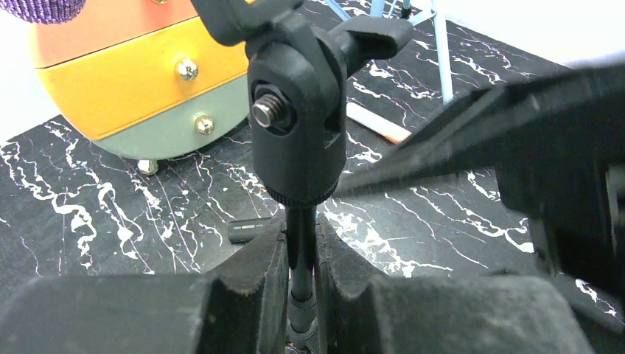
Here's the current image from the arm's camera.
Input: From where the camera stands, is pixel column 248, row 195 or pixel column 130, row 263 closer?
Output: pixel column 130, row 263
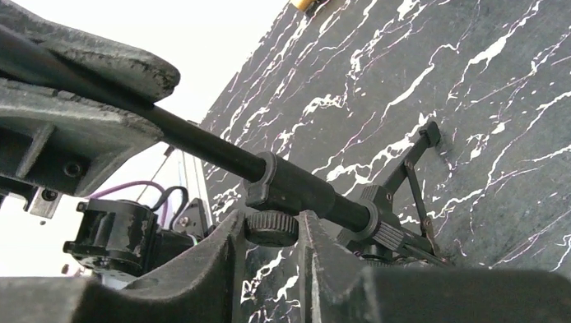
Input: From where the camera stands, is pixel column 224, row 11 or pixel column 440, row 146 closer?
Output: pixel column 440, row 146
